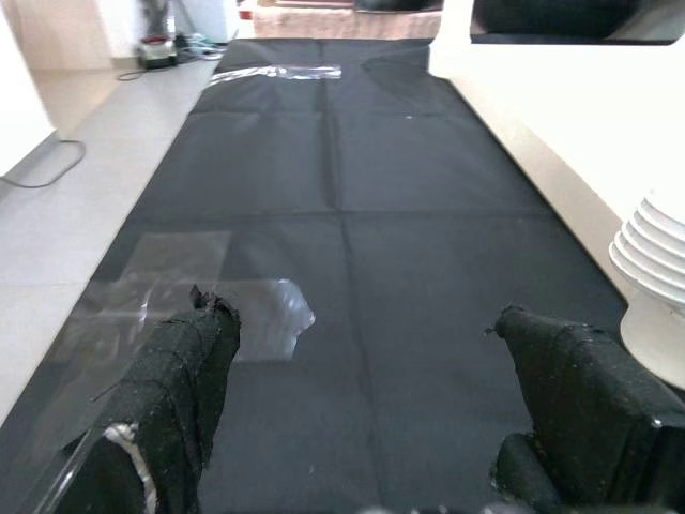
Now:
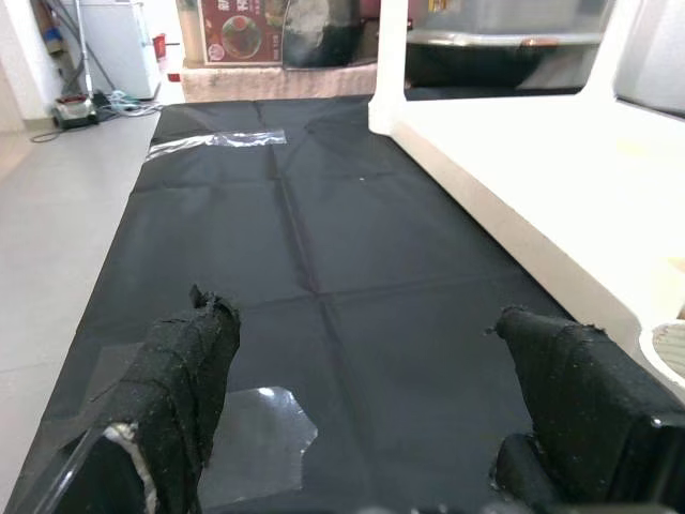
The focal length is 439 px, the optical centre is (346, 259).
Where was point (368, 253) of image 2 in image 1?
[400, 184]
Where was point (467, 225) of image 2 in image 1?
[509, 168]
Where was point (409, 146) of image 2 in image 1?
[466, 89]
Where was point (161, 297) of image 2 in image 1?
[197, 202]
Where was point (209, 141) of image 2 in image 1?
[266, 72]
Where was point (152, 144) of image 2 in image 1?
[215, 72]
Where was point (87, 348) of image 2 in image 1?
[126, 236]
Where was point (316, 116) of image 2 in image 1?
[377, 56]
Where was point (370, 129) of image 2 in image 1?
[429, 71]
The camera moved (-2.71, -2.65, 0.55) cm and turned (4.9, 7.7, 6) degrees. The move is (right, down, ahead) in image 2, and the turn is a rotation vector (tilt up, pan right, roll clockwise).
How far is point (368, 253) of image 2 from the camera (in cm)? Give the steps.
Match in image 1: (400, 184)
Lens distortion: small
Corrected for the turn = (400, 184) rotated by (-4.9, -7.7, -6) degrees = (335, 220)
Shift in x = 335 - 368 = -33 px
Pixels from centre = 335 - 346 = -11 px
Depth = (focal length × move right - pixels from centre × move ahead) / shift = (439 × (-2.71) - (-11) × 0.55) / (-33) = (-1189.69 - (-6.05)) / (-33) = -1183.64 / (-33) = 35.9 cm
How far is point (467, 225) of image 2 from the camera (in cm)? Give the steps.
Match in image 1: (509, 168)
Lens distortion: small
Corrected for the turn = (509, 168) rotated by (-4.9, -7.7, -6) degrees = (435, 197)
Shift in x = 435 - 467 = -32 px
Pixels from centre = 435 - 346 = 89 px
Depth = (focal length × move right - pixels from centre × move ahead) / shift = (439 × (-2.71) - 89 × 0.55) / (-32) = (-1189.69 - 48.95) / (-32) = -1238.64 / (-32) = 38.7 cm
